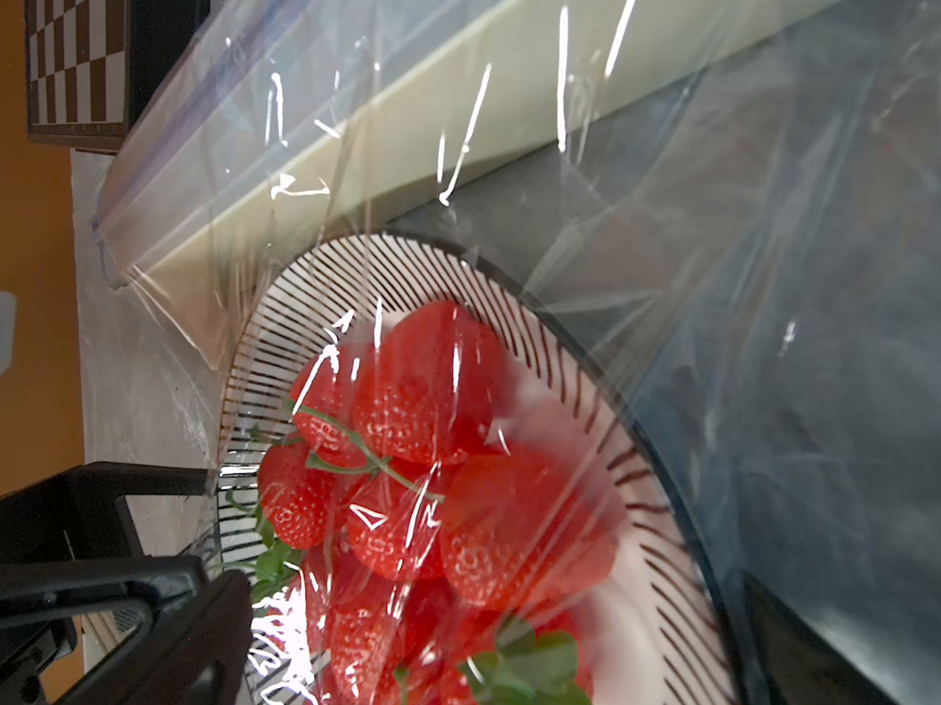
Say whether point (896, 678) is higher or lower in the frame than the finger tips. In the frame, point (896, 678) appears lower than the finger tips.
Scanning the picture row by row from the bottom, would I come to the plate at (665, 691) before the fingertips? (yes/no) Yes.
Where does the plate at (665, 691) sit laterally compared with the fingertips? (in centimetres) 3.6 centimetres right or so.
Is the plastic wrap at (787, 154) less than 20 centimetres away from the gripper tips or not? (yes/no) Yes.
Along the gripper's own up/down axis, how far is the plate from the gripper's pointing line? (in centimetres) It's 1.3 centimetres down.
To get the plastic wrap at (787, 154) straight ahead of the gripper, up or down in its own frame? The gripper should go up.
